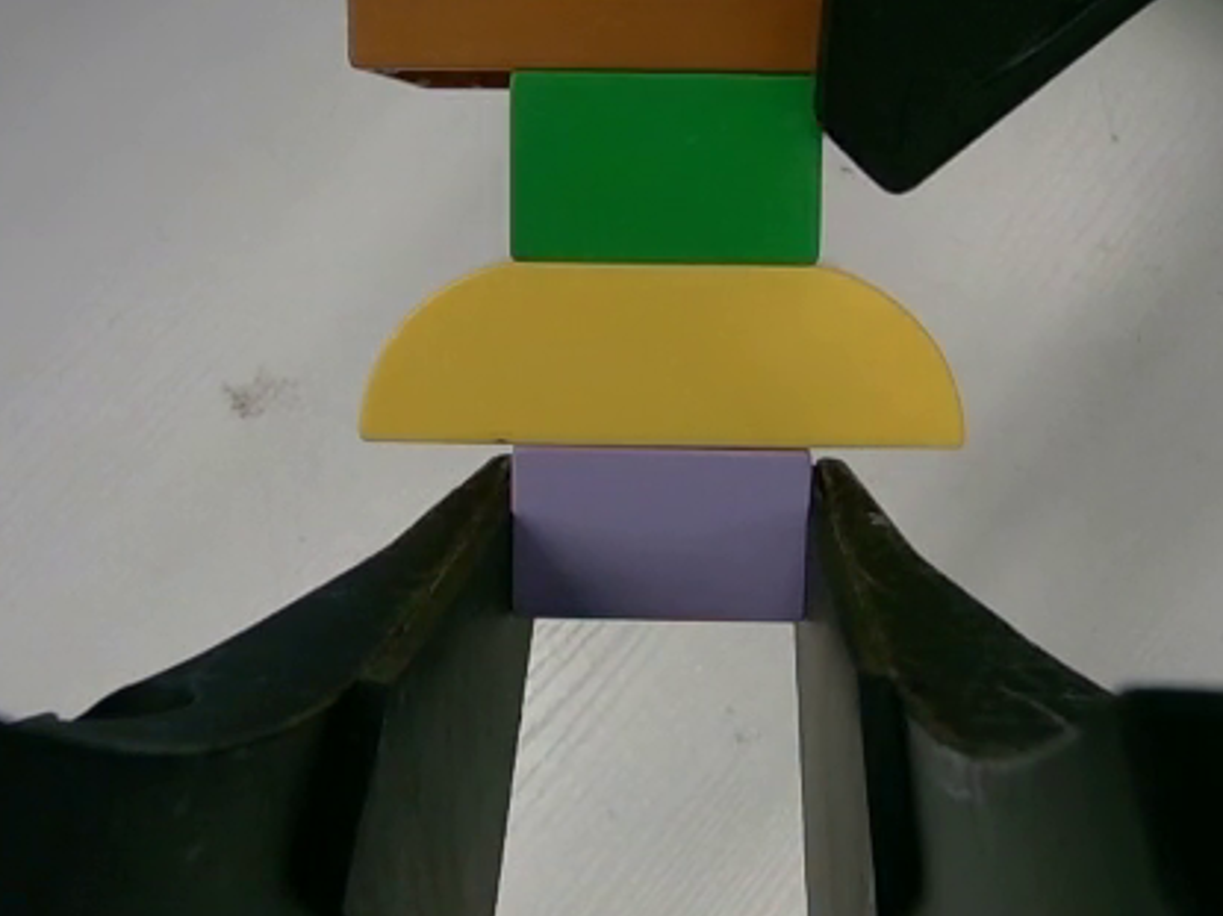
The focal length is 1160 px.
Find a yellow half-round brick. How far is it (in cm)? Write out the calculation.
Position in the image: (661, 360)
Edge pixels: (382, 352), (945, 360)
Size in pixels = sqrt((945 - 382)^2 + (360 - 352)^2) = 563 px
Actual size ≈ 5.7 cm
Distance from the camera = focal length * actual size / size in pixels = 1160 * 5.7 / 563 = 11.7 cm
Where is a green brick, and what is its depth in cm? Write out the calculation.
Position in the image: (667, 166)
Edge pixels: (511, 167), (820, 167)
Size in pixels = 820 - 511 = 309 px
Actual size ≈ 3.0 cm
Distance from the camera = focal length * actual size / size in pixels = 1160 * 3.0 / 309 = 11.3 cm
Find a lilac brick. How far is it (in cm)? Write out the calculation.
Position in the image: (661, 531)
Edge pixels: (514, 534), (806, 534)
Size in pixels = 806 - 514 = 292 px
Actual size ≈ 3.1 cm
Distance from the camera = focal length * actual size / size in pixels = 1160 * 3.1 / 292 = 12.3 cm
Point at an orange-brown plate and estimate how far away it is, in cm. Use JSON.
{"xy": [579, 16], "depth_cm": 11.3}
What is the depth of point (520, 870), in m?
0.30
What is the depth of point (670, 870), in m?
0.30
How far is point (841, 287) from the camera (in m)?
0.12
